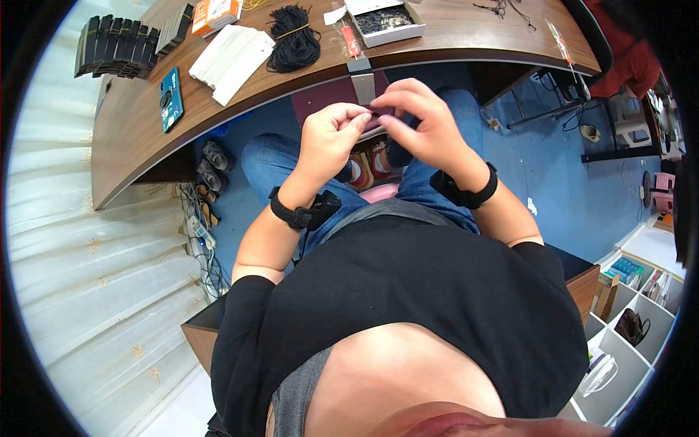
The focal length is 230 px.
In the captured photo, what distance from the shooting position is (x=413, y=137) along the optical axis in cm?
23.6

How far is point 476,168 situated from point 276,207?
26.7 centimetres

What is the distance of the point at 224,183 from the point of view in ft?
3.651

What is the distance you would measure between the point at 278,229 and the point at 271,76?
24.4cm

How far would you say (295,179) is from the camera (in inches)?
10.64

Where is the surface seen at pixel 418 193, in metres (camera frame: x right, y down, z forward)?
(0.152, -0.040, 0.478)

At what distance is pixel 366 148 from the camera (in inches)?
33.17

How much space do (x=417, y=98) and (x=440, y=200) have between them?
11.00 inches

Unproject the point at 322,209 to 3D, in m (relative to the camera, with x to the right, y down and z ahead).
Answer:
(-0.041, -0.003, 0.345)

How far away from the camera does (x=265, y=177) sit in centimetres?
48.2

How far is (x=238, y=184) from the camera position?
109.3 cm

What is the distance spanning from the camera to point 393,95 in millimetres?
224

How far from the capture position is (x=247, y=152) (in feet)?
1.573

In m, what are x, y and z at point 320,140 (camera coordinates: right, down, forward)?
(-0.032, -0.080, 0.242)

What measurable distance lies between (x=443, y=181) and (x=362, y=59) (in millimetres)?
219

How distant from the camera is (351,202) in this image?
1.682 feet

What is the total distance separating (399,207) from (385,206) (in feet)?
0.087
